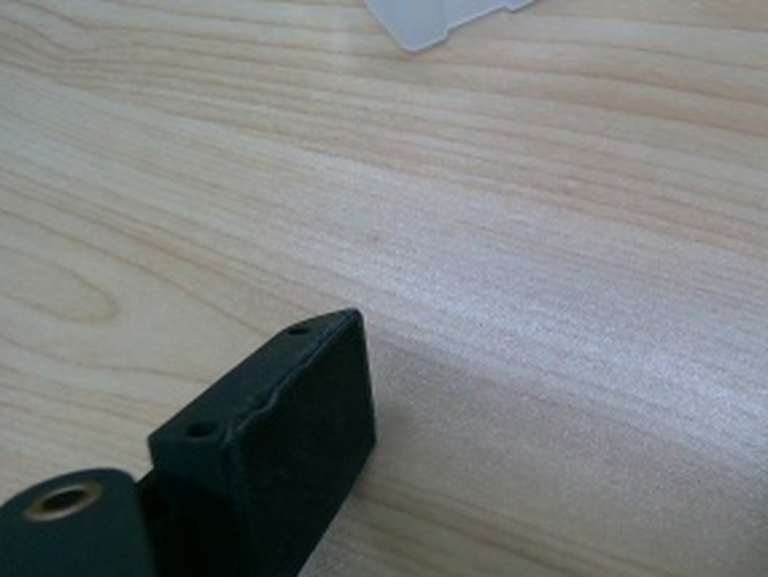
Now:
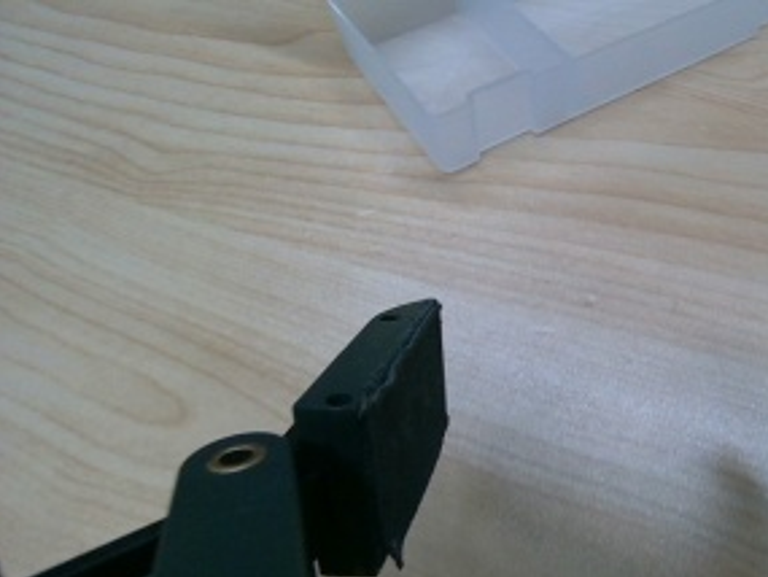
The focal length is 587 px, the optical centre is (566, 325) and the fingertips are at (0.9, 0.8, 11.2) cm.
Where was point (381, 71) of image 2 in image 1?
out of view
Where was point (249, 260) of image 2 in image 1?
[185, 145]
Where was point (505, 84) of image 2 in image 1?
out of view
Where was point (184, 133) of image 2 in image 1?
[109, 7]
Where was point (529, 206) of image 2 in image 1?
[503, 87]
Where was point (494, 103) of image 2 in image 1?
out of view
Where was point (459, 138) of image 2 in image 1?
[424, 15]
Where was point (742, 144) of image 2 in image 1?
[741, 22]
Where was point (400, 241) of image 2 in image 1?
[358, 125]
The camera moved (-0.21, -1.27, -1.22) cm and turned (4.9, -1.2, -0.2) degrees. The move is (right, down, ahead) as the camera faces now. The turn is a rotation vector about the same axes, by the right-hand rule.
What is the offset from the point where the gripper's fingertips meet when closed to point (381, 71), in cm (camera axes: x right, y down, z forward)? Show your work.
In image 1: out of view, so can't triangulate
Estimated depth ≈ 16.6 cm
Right of the camera = (x − centre x) × depth ÷ focal length = (381 − 566) × 16.6 ÷ 587 = -5.2 cm
Down from the camera = (y − centre y) × depth ÷ focal length = (71 − 325) × 16.6 ÷ 587 = -7.2 cm
From the fingertips = (right, down, depth) − fingertips = (-5.2, -7.2, 16.6) − (0.9, 0.8, 11.2) = (-6.1, -8.0, 5.4) cm
Between the fingers? no
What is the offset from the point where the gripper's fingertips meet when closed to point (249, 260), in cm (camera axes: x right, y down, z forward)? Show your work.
In image 1: (185, 145)
Lens distortion: small
Without the rotation = (185, 145) rotated by (-4.9, 1.2, 0.2) degrees = (211, 199)
Disparity in y = 199 − 260 = -61 px
Pixels from centre = 199 − 325 = -126 px
Depth = (focal length × move down − pixels from centre × move ahead) ÷ disparity = (587 × (-1.27) − (-126) × (-1.22)) ÷ (-61) = (-745.49 − 153.72) ÷ (-61) = -899.21 ÷ (-61) = 14.7 cm
Right of the camera = (x − centre x) × depth ÷ focal length = (249 − 566) × 14.7 ÷ 587 = -7.9 cm
Down from the camera = (y − centre y) × depth ÷ focal length = (260 − 325) × 14.7 ÷ 587 = -1.6 cm
From the fingertips = (right, down, depth) − fingertips = (-7.9, -1.6, 14.7) − (0.9, 0.8, 11.2) = (-8.8, -2.4, 3.5) cm
Between the fingers? no
